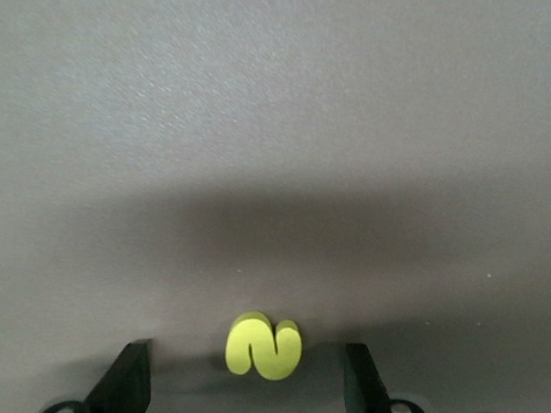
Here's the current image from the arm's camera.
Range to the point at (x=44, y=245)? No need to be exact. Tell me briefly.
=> Measured from the camera, the point at (x=44, y=245) is 15cm away.
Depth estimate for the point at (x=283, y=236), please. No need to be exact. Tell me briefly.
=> Seen from the camera, the point at (x=283, y=236) lies at a depth of 15cm.
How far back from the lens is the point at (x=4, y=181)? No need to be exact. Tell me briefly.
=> From the lens, the point at (x=4, y=181) is about 14cm away.
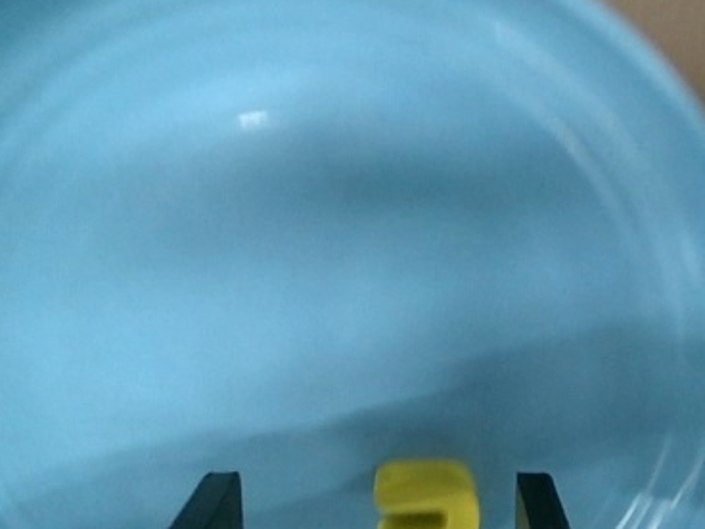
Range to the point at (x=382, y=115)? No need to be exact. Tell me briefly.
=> Measured from the camera, the point at (x=382, y=115) is 15cm away.
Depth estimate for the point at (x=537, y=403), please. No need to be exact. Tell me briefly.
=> Seen from the camera, the point at (x=537, y=403) lies at a depth of 17cm.
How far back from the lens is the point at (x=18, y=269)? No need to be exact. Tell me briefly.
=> From the lens, the point at (x=18, y=269) is about 17cm away.
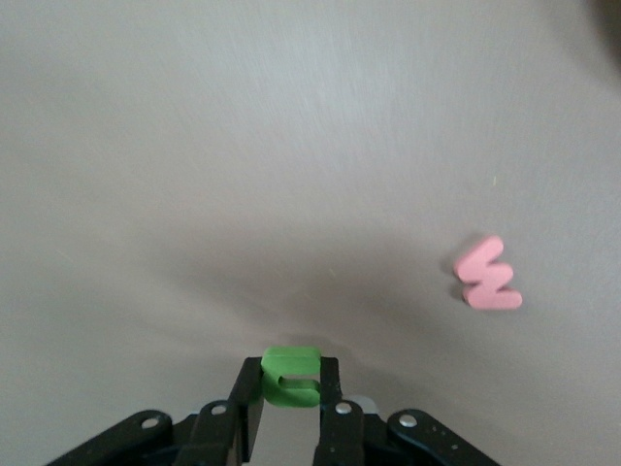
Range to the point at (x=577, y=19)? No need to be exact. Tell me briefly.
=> Measured from the camera, the point at (x=577, y=19) is 16cm away.
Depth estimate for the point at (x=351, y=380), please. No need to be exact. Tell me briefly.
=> Seen from the camera, the point at (x=351, y=380) lies at a depth of 19cm.
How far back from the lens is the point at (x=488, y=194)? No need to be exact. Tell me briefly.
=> From the lens, the point at (x=488, y=194) is about 17cm away.
